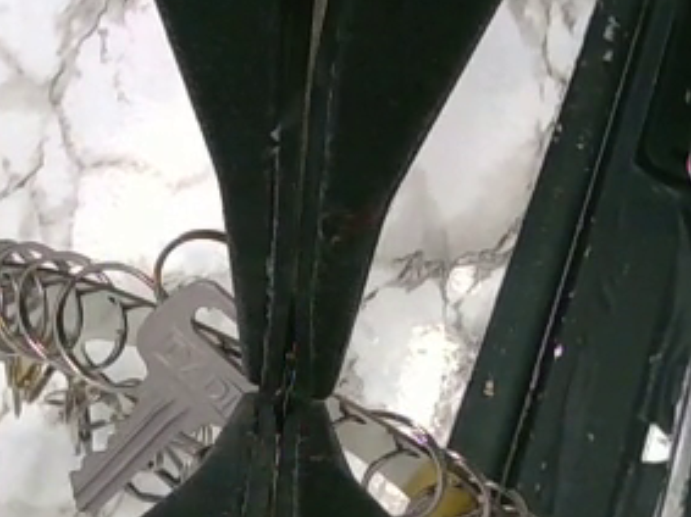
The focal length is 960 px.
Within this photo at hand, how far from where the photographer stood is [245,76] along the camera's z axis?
9.7 centimetres

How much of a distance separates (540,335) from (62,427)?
19.4cm

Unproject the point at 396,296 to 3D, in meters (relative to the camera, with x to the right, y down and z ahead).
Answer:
(0.020, 0.015, 0.385)

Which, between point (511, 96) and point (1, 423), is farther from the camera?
point (511, 96)

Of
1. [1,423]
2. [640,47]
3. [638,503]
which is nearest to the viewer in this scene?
[1,423]

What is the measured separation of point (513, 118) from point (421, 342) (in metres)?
0.114

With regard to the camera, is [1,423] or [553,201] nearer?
[1,423]

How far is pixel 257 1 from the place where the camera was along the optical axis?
0.090 m

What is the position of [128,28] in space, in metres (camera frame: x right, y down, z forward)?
(-0.090, -0.095, 0.397)

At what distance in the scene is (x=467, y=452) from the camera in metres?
0.373

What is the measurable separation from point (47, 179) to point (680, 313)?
267mm

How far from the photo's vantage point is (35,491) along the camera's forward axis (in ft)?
1.082

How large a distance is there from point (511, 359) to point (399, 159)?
298mm

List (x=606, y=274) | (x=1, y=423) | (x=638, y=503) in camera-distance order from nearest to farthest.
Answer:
1. (x=1, y=423)
2. (x=638, y=503)
3. (x=606, y=274)

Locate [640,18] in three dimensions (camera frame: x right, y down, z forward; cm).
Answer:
(14.1, -11.4, 46.3)

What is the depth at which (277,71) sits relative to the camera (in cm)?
9.6

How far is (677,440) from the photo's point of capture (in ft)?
1.282

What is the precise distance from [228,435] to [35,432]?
235 millimetres

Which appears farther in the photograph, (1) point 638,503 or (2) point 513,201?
(2) point 513,201

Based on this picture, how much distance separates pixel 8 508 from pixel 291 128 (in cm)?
26.9

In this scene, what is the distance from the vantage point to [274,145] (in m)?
0.103

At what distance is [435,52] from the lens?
0.092m

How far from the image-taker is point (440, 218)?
0.401 metres
